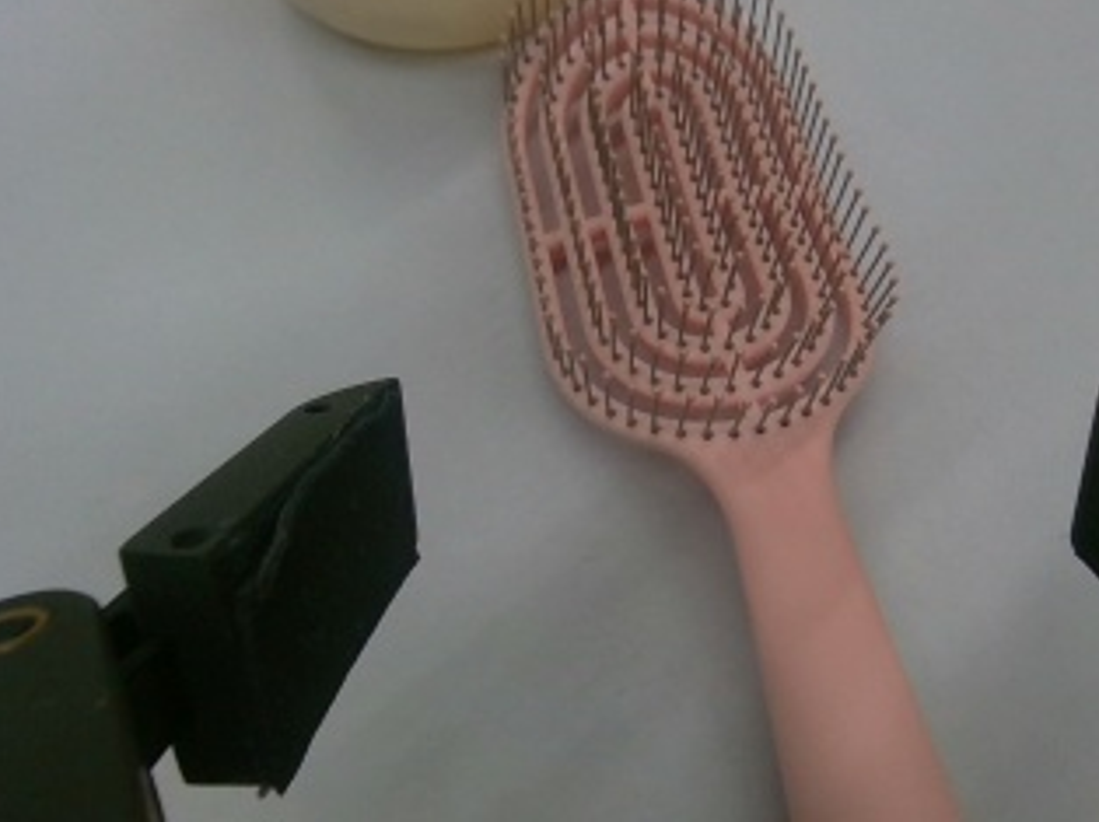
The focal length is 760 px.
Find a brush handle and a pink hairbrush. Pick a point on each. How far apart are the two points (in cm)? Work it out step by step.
Brush handle: pixel (859, 757), depth: about 12.0 cm
Pink hairbrush: pixel (712, 285), depth: about 16.6 cm
Difference across the image: about 8.5 cm
Depth difference = 16.6 - 12.0 = 4.6 cm
Straight-line distance = sqrt(difference across the image^2 + depth difference^2) = sqrt(8.5^2 + 4.6^2) = 9.7 cm
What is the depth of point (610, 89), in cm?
18.6
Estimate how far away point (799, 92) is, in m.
0.198
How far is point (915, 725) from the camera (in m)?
0.124
